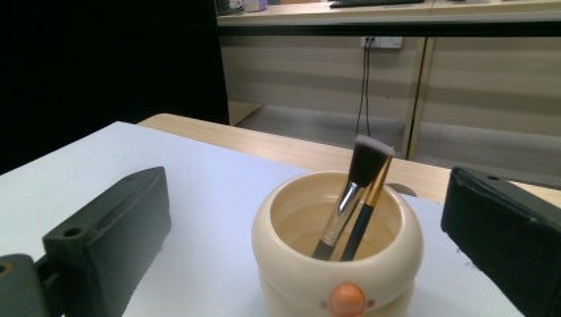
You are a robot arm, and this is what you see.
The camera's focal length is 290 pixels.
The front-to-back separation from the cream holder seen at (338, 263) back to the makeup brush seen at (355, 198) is five centimetres.
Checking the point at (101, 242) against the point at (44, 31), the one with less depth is the point at (101, 242).
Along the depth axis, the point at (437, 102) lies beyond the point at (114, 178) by eighty-nine centimetres.
